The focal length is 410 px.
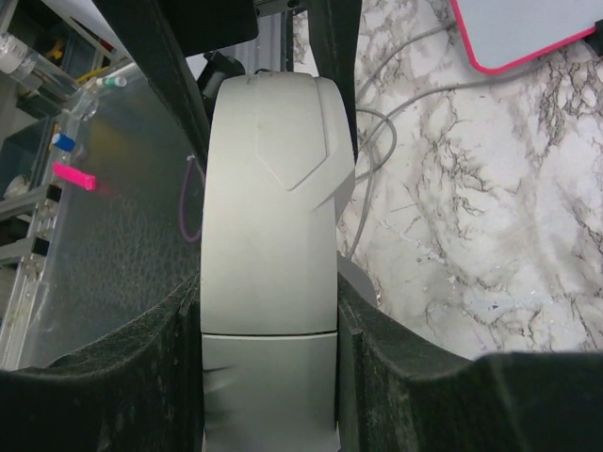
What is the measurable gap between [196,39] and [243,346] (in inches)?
6.06

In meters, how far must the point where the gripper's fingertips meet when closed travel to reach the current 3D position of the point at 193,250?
0.46

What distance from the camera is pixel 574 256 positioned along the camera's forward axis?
37.7 centimetres

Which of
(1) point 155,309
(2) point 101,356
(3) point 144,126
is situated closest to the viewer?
(2) point 101,356

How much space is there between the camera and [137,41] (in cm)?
14.6

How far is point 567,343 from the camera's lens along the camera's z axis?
355 mm

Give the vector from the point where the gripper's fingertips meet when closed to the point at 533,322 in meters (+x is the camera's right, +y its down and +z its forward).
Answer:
(0.219, 0.067, 0.223)

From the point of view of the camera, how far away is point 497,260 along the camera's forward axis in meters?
0.41

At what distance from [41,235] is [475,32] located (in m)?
0.79

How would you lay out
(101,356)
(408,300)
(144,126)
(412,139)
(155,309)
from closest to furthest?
1. (101,356)
2. (155,309)
3. (408,300)
4. (412,139)
5. (144,126)

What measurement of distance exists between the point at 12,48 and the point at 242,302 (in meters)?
0.86

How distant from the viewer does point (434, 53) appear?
0.53 m

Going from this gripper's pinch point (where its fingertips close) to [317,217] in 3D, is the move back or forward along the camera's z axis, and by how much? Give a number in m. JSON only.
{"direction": "back", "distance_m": 0.037}

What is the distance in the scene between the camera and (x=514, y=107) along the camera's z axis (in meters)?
0.45

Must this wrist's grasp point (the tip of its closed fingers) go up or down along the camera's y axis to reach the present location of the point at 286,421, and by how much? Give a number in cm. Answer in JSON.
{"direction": "down", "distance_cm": 3.3}

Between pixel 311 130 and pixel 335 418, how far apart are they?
83mm

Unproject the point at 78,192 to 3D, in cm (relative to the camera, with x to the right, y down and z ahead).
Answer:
(-43.8, -6.6, 78.1)

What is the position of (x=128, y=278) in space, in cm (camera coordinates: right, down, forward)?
(-27.1, 8.2, 62.7)

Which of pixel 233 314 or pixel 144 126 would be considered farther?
pixel 144 126

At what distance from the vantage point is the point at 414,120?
0.51 metres

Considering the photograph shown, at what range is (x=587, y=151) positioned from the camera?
1.328 feet

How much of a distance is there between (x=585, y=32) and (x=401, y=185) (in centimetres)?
23.4

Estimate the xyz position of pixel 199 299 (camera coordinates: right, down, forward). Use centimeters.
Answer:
(-2.9, 2.1, 11.3)

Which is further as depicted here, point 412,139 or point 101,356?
point 412,139

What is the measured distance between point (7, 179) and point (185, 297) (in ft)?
8.79

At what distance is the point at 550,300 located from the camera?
372mm

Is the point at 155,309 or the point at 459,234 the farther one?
the point at 459,234
